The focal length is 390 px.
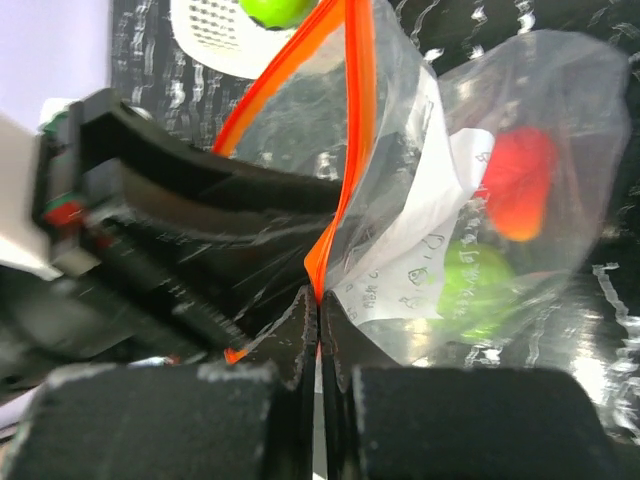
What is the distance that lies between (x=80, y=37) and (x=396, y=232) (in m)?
0.86

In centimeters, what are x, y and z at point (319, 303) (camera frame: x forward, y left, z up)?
(12.5, 0.1, -1.9)

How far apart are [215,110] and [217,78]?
0.04 meters

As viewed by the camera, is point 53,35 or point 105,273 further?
point 53,35

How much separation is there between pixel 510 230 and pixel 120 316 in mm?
254

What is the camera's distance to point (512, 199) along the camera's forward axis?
277 millimetres

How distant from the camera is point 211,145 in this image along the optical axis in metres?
0.55

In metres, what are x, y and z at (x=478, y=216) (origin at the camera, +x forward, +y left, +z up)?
(0.289, -0.114, 0.021)

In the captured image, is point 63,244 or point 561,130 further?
point 561,130

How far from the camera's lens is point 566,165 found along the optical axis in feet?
0.87

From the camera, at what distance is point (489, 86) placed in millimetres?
289

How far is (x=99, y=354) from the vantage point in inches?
6.15

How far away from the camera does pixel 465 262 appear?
0.952 ft

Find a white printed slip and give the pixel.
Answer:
[420, 250]

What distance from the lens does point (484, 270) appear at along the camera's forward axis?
0.29 metres

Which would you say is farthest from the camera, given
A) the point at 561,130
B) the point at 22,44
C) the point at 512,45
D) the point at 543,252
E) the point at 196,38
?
the point at 22,44

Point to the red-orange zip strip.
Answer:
(350, 170)

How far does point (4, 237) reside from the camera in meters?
0.10

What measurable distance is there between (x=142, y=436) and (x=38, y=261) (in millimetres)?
103
